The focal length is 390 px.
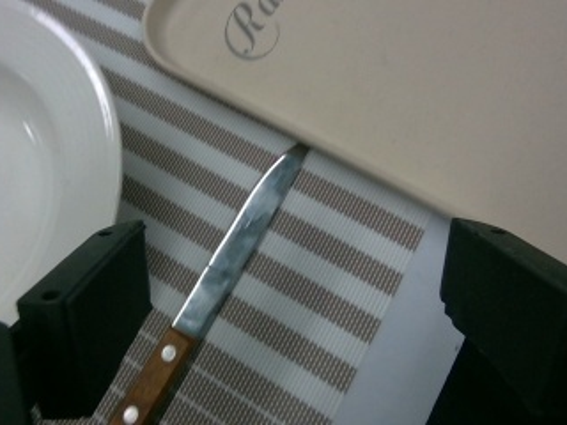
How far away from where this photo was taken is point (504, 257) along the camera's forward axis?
8.2 cm

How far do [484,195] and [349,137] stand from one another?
0.067m

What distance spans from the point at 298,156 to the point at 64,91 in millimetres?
114

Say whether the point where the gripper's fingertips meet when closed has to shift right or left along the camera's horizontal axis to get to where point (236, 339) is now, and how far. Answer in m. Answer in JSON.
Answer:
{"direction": "left", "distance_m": 0.025}

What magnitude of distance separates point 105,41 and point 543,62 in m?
0.231

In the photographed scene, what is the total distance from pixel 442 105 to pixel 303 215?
0.087 meters

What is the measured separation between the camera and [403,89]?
0.194m

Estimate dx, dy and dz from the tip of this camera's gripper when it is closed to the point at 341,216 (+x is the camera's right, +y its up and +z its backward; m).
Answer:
(0.023, 0.005, -0.069)

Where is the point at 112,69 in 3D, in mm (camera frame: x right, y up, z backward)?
(-94, 78, -206)

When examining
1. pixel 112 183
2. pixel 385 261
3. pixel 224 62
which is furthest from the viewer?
pixel 224 62

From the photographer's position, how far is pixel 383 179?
18.0cm

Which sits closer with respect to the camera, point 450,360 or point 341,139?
point 450,360

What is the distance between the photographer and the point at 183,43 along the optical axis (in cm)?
20.5

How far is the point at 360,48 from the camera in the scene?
0.200 m

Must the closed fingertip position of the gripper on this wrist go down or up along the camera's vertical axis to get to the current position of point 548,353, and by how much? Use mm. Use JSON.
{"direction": "down", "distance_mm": 18}

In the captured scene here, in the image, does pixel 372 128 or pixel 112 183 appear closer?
pixel 112 183

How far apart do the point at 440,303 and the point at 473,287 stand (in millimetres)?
87

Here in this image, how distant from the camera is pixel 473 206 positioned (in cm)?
18.0

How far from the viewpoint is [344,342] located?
168 millimetres

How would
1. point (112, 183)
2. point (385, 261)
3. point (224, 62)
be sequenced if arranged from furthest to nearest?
point (224, 62) → point (385, 261) → point (112, 183)

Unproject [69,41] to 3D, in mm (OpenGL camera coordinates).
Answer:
(-100, 80, -174)

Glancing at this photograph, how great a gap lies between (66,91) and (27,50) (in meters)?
0.032

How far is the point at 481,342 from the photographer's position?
0.294 feet

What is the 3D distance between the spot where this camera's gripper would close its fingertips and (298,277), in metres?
0.066

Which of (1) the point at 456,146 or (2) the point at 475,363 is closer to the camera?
(2) the point at 475,363

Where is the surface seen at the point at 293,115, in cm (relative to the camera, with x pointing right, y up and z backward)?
(0.5, 4.8, -19.1)

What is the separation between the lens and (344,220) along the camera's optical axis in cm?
18.2
